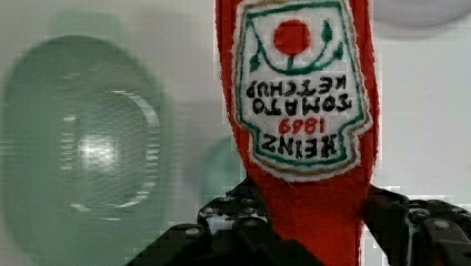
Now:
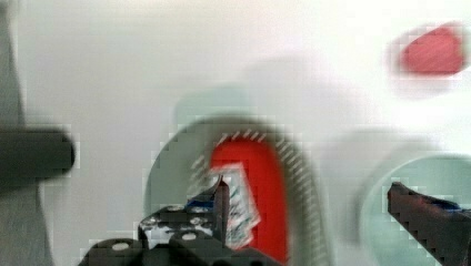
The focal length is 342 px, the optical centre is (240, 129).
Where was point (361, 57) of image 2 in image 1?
out of view
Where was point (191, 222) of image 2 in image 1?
on the gripper
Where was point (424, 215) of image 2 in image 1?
on the gripper
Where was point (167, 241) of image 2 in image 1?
on the gripper
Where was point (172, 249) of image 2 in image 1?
on the gripper
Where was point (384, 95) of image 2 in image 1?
out of view
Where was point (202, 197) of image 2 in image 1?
on the gripper
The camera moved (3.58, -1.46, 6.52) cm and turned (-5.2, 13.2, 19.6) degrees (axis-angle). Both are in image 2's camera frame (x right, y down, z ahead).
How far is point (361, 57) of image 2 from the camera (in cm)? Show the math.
Match in image 1: out of view, so can't triangulate
Depth ≈ 36.7 cm
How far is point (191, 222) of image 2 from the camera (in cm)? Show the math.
Match in image 1: it moves with the camera, so can't triangulate
Depth ≈ 11.3 cm
